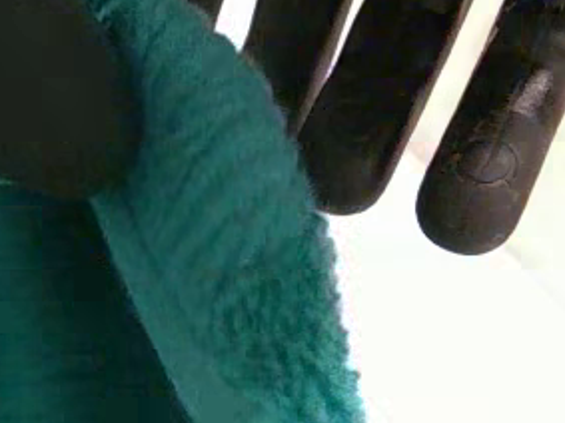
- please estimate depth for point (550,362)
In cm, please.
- About 53.9 cm.
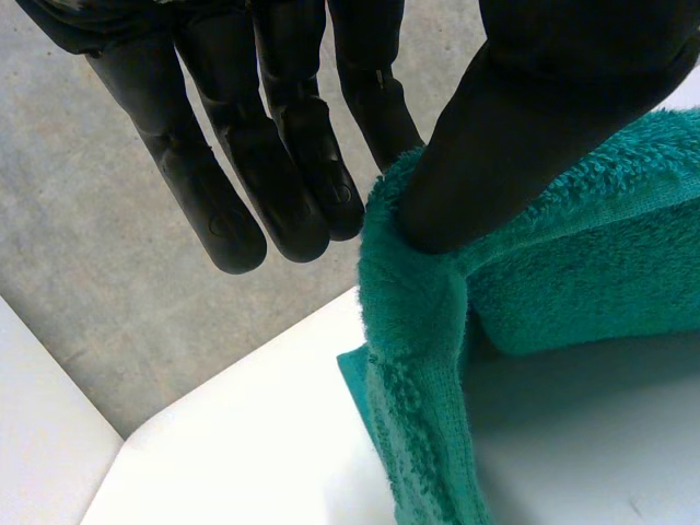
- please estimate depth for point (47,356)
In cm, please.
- About 58.5 cm.
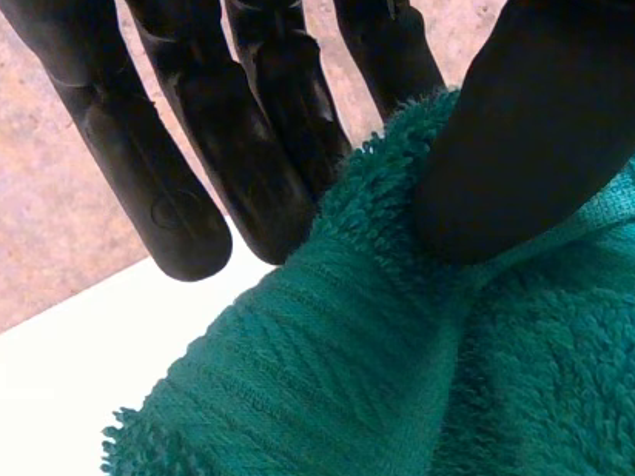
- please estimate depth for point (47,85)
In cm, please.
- About 58.6 cm.
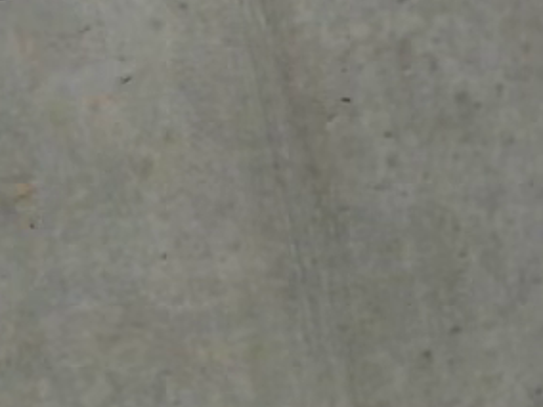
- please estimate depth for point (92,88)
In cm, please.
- About 70.1 cm.
